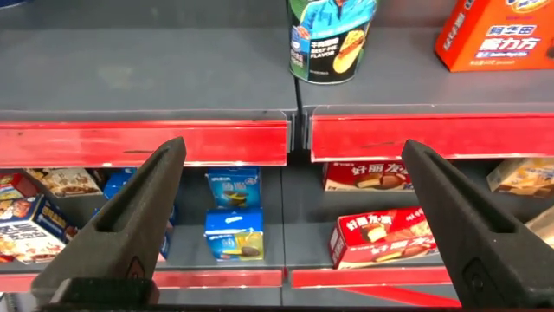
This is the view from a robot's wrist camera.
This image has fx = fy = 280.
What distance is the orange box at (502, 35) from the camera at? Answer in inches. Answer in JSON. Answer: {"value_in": 9.4}
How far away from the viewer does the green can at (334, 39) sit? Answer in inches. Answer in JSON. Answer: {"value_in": 8.8}
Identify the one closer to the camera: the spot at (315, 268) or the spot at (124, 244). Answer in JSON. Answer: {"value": "spot at (124, 244)"}
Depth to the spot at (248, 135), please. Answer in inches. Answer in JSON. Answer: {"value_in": 9.4}
